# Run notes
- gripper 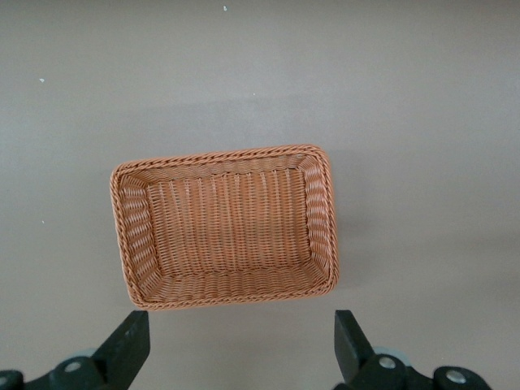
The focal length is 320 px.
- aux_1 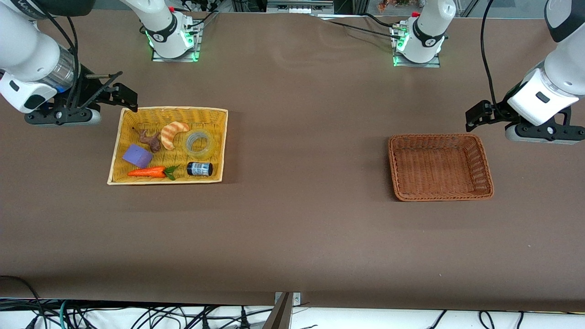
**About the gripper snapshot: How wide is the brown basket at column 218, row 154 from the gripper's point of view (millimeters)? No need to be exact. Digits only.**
241

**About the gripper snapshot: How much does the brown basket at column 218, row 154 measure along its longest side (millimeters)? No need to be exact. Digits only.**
343

